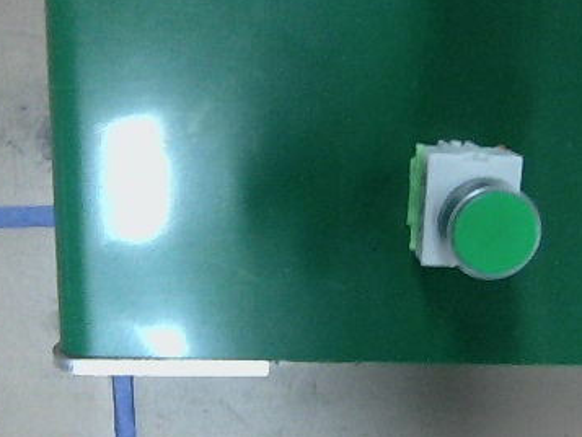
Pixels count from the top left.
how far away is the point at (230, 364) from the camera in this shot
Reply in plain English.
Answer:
It's 283 mm away.
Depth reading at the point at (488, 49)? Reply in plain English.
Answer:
I'd say 257 mm.
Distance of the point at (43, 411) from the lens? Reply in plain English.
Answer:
Maybe 367 mm.
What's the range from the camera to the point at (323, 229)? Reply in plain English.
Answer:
The depth is 272 mm.
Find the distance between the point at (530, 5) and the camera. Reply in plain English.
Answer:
That's 254 mm.
